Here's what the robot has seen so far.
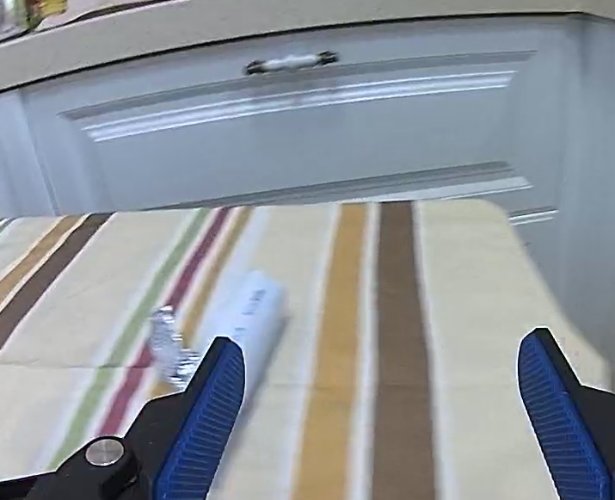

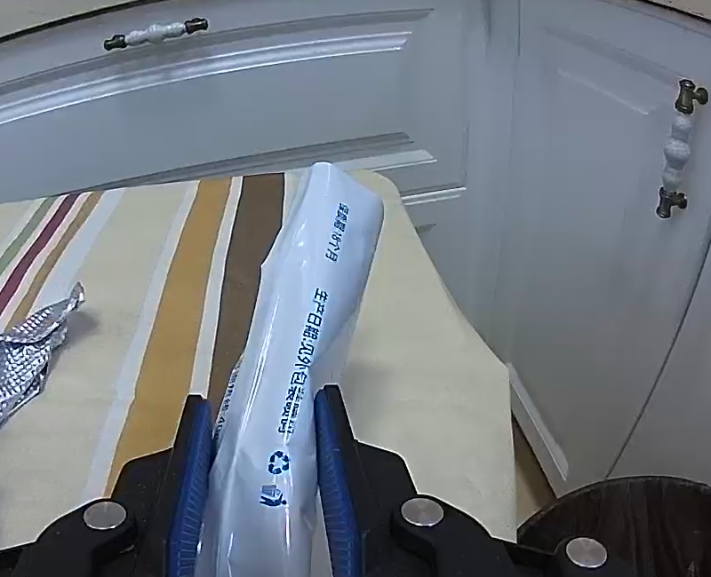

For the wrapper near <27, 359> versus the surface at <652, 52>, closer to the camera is the wrapper near <27, 359>.
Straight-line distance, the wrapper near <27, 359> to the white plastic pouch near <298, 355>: 16.4 cm.
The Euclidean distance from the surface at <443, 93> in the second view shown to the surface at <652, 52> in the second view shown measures 33.3 cm.
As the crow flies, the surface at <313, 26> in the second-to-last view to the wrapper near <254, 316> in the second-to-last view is 46.1 cm.
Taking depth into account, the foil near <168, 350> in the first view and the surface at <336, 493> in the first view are 12.3 cm apart.
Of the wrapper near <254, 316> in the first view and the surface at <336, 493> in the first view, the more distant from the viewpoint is the wrapper near <254, 316> in the first view.
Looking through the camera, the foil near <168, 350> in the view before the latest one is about 28.0 cm away.
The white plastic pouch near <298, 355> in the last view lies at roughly 12.0 cm from the camera.
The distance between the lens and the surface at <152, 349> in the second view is 23.2 cm.
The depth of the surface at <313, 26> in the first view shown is 61.4 cm.
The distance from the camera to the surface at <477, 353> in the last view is 23.1 cm.
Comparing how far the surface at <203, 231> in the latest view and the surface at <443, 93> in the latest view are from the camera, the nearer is the surface at <203, 231> in the latest view.
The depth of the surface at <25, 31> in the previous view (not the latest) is 81.6 cm.
